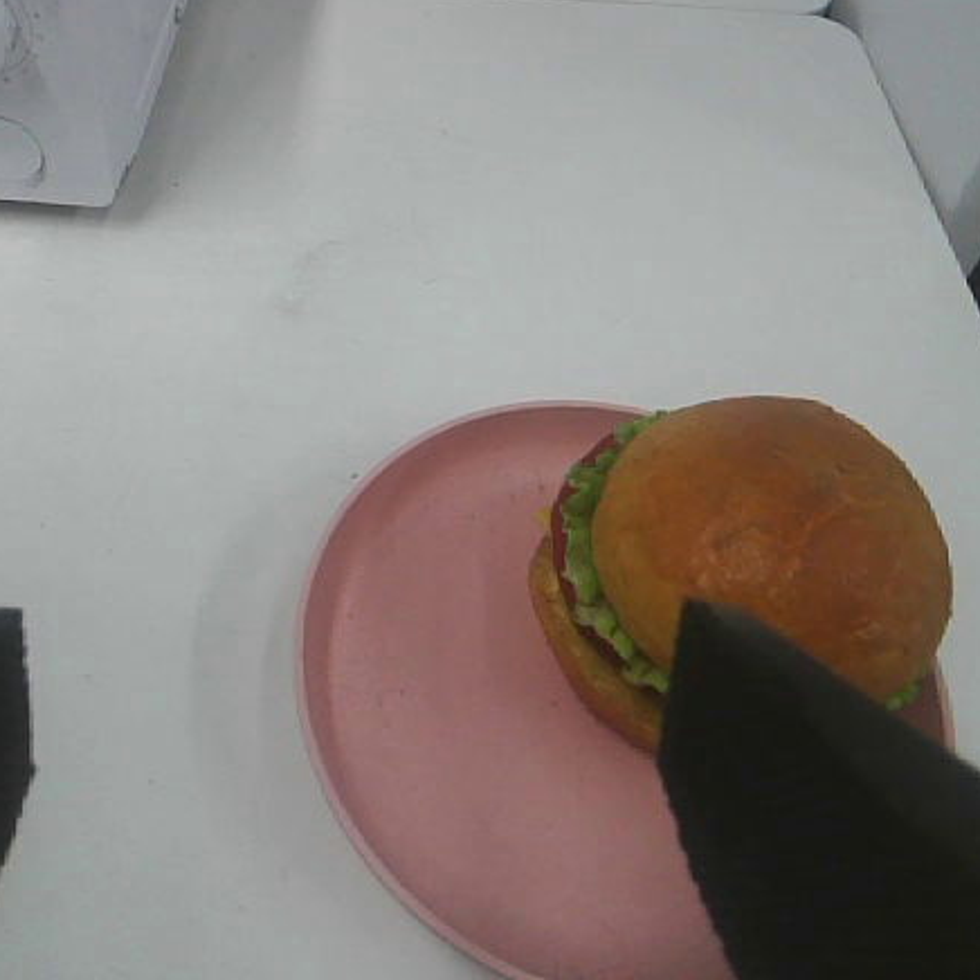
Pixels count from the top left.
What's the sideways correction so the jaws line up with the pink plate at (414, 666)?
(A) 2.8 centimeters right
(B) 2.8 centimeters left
(A) 2.8 centimeters right
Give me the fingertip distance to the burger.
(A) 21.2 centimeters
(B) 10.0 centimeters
(A) 21.2 centimeters
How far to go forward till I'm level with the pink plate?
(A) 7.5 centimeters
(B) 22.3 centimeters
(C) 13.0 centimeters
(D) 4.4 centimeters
(B) 22.3 centimeters
